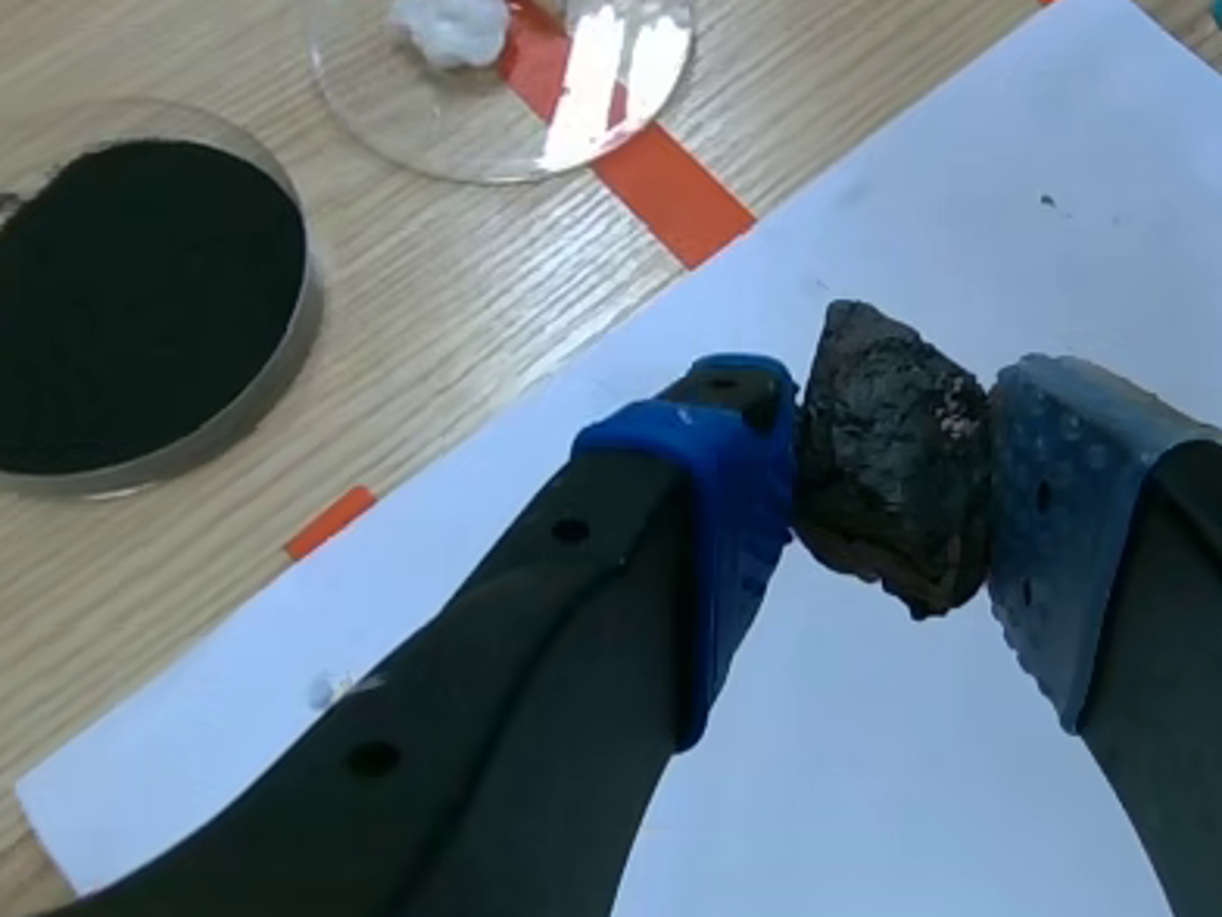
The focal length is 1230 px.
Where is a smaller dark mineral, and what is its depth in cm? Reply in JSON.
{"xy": [890, 422], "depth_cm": 14.8}
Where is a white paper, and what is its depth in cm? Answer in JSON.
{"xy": [890, 893], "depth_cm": 21.9}
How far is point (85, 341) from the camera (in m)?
0.252
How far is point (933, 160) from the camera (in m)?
0.284
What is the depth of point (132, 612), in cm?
23.3
